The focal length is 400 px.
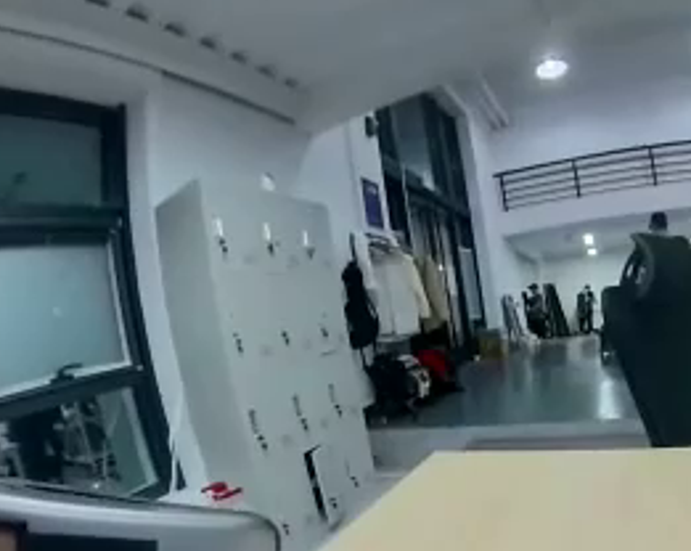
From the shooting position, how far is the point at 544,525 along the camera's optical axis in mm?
377

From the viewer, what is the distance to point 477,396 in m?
3.118

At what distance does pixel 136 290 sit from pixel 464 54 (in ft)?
7.285

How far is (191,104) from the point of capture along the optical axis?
92.59 inches

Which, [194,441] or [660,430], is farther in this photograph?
[194,441]

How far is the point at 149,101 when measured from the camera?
2.136m

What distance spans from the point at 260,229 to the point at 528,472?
1.710 m

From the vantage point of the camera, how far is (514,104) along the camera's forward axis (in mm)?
4643

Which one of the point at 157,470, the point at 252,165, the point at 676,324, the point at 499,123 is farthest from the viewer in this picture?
the point at 499,123

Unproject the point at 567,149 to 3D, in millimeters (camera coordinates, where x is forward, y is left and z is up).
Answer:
(4340, -2466, 1610)

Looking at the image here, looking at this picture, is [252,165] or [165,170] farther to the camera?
[252,165]

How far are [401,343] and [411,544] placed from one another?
2.941 m

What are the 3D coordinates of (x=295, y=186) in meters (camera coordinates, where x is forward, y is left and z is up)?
(2.935, 0.349, 0.609)

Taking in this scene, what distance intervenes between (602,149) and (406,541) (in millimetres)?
4978

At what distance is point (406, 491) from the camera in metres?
0.572

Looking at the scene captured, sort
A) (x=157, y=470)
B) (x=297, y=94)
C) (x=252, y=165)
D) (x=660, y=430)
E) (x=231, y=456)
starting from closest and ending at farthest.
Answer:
(x=660, y=430) < (x=231, y=456) < (x=157, y=470) < (x=252, y=165) < (x=297, y=94)

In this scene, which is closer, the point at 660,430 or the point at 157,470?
the point at 660,430

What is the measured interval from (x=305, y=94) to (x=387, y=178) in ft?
5.377

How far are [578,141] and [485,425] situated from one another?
370.1cm

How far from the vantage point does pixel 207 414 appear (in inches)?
70.91

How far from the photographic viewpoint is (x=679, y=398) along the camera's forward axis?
640 millimetres

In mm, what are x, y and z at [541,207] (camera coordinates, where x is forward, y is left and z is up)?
(4611, -2296, 923)

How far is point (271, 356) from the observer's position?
1886mm
